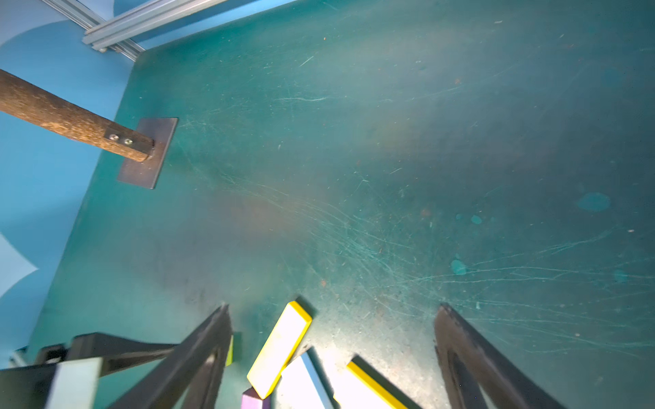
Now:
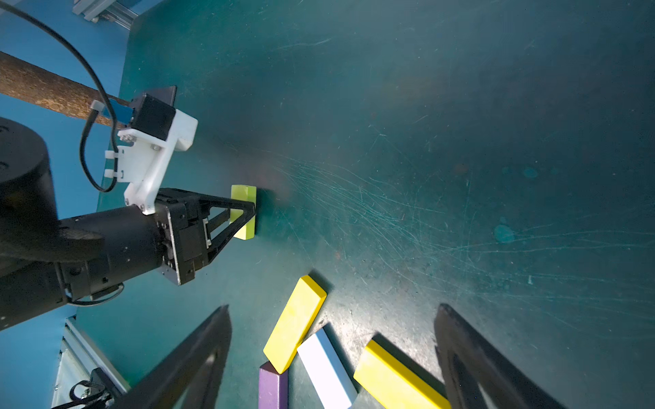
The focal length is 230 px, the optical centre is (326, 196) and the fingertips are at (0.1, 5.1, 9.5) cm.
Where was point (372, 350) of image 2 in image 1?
[352, 370]
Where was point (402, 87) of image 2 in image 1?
[382, 144]
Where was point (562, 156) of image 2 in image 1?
[497, 209]
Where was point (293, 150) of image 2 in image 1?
[287, 187]
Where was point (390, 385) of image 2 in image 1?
[367, 402]
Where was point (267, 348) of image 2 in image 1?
[251, 373]
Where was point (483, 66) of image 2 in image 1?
[442, 136]
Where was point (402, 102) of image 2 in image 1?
[382, 155]
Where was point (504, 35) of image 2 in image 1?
[457, 115]
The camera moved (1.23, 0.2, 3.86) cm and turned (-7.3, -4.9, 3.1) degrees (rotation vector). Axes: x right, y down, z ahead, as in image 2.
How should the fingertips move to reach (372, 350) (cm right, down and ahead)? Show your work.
Same point in image 1: (352, 370)
Lens distortion: small, but non-square pixels can throw off triangulation
Estimated depth ≈ 19.3 cm
Right of the camera ≈ 3.9 cm
Down from the camera ≈ 12.2 cm
From the fingertips = (right, down, depth) - fingertips = (3.9, 12.2, 19.3) - (0.1, 5.1, 9.5) = (3.8, 7.1, 9.8) cm
If I closed now, would that point be between the fingertips? no
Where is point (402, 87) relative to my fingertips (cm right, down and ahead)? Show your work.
Same point in image 1: (382, 144)
Lens distortion: small, but non-square pixels can throw off triangulation
Estimated depth ≈ 22.3 cm
Right of the camera ≈ 7.4 cm
Down from the camera ≈ -9.9 cm
From the fingertips = (right, down, depth) - fingertips = (7.4, -9.9, 22.3) - (0.1, 5.1, 9.5) = (7.3, -15.0, 12.8) cm
If I closed now, would that point be between the fingertips? no
